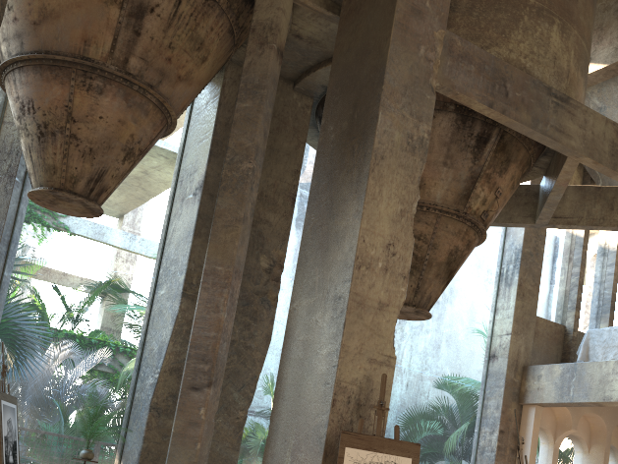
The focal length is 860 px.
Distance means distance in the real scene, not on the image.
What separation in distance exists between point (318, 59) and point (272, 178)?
5.31 feet

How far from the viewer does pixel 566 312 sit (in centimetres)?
1677

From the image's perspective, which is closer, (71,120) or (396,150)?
(396,150)

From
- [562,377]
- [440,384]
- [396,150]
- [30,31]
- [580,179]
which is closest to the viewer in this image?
[396,150]

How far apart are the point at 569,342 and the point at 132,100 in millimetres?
10424

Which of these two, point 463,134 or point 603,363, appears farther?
point 603,363

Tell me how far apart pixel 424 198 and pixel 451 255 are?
0.88 metres

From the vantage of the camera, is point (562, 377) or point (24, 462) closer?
point (562, 377)

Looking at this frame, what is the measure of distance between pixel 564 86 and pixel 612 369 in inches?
205

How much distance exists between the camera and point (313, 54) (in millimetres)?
11395

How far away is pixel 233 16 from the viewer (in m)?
10.0

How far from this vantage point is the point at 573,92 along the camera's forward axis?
452 inches

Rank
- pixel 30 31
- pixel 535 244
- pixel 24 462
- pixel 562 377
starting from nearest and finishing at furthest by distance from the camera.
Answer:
pixel 30 31, pixel 562 377, pixel 535 244, pixel 24 462

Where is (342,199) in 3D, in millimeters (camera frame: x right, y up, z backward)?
(321, 304, -8410)

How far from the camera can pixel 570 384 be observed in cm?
1468

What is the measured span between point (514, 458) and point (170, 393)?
7455 millimetres

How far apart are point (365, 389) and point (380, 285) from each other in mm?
980

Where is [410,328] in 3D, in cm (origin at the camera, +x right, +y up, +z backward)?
(689, -657, -5838)

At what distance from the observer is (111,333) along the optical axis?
48922mm

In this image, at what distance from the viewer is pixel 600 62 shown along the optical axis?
52.9ft

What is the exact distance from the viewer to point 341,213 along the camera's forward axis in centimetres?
834

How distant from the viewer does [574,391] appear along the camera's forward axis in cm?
1455

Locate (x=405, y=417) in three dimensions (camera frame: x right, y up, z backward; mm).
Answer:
(6461, -12362, -56749)
